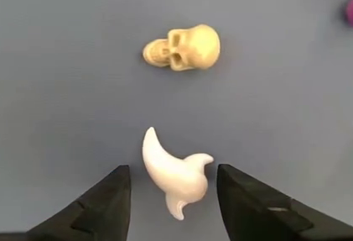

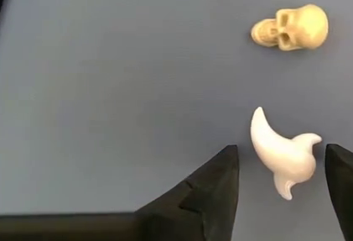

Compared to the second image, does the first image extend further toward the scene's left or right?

Right.

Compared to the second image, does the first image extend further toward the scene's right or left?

Right.

